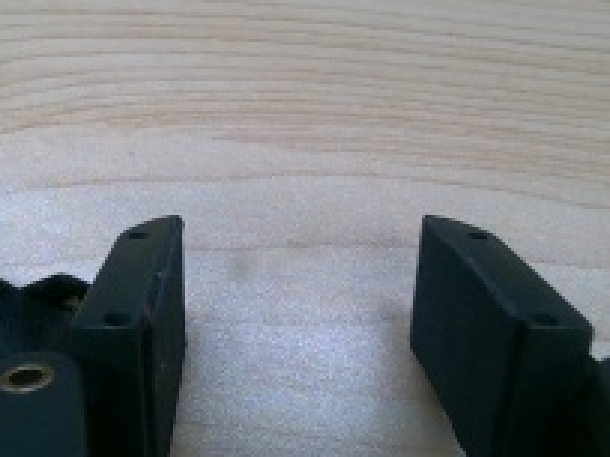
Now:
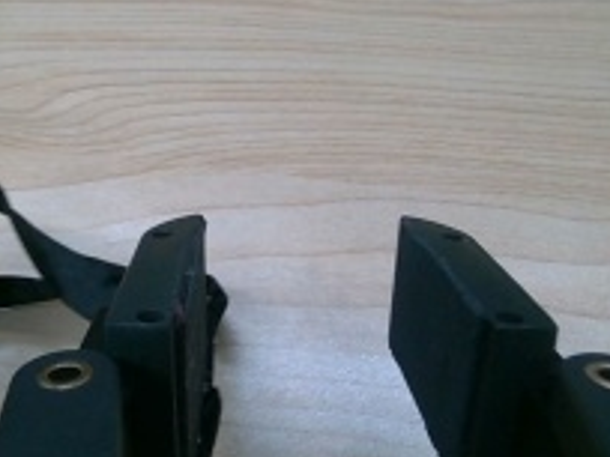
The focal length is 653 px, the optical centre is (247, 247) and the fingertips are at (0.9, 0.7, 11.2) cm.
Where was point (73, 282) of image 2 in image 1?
out of view
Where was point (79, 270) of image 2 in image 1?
out of view
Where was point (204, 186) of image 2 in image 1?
[99, 151]
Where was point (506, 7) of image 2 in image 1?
out of view
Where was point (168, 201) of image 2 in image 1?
[50, 170]
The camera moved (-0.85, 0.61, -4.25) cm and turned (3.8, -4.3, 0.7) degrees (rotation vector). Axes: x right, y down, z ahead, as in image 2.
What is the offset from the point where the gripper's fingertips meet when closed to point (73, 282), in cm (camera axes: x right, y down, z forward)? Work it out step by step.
In image 1: out of view, so can't triangulate
Depth by eye ≈ 14.2 cm
Right of the camera = (x − centre x) × depth / focal length = (73 − 247) × 14.2 / 653 = -3.8 cm
Down from the camera = (y − centre y) × depth / focal length = (282 − 247) × 14.2 / 653 = 0.8 cm
From the fingertips = (right, down, depth) − fingertips = (-3.8, 0.8, 14.2) − (0.9, 0.7, 11.2) = (-4.7, 0.1, 3.0) cm
If I closed now, would that point be between the fingertips? no
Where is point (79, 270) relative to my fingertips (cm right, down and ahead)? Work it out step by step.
In image 1: out of view, so can't triangulate
Depth by eye ≈ 14.5 cm
Right of the camera = (x − centre x) × depth / focal length = (79 − 247) × 14.5 / 653 = -3.7 cm
Down from the camera = (y − centre y) × depth / focal length = (270 − 247) × 14.5 / 653 = 0.5 cm
From the fingertips = (right, down, depth) − fingertips = (-3.7, 0.5, 14.5) − (0.9, 0.7, 11.2) = (-4.6, -0.2, 3.3) cm
If I closed now, would that point be between the fingertips? no
